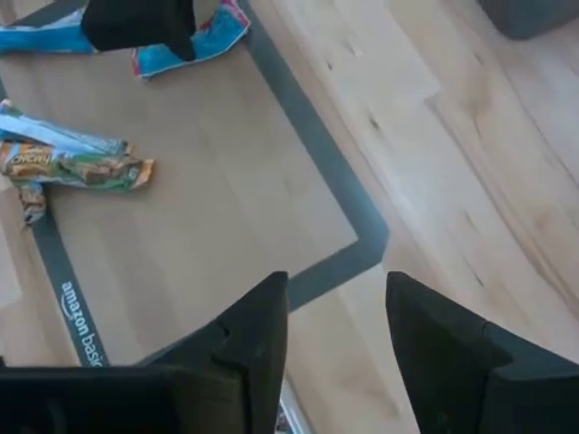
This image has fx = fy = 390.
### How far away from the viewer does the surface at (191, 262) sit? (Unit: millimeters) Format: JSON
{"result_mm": 359}

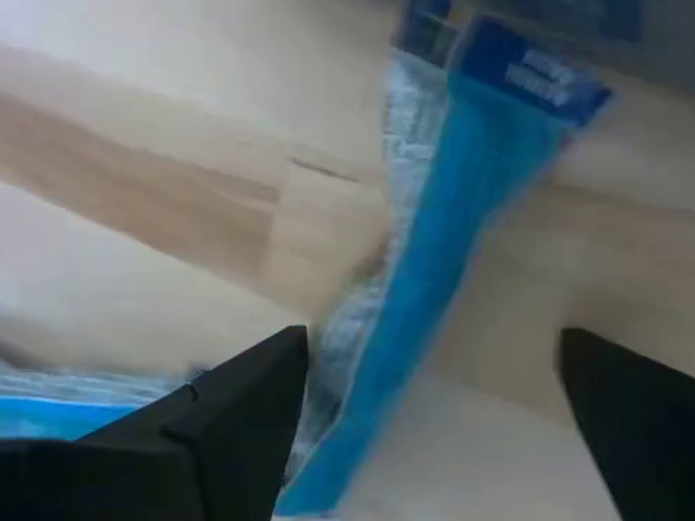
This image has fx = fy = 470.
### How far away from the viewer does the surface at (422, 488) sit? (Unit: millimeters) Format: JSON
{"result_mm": 123}

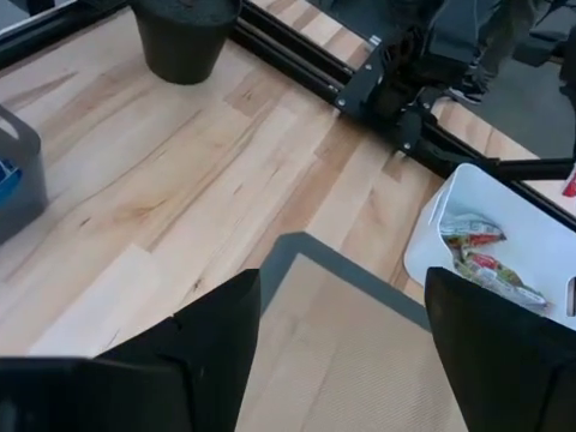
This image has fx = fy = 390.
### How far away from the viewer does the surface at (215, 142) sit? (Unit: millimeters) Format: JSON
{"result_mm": 462}

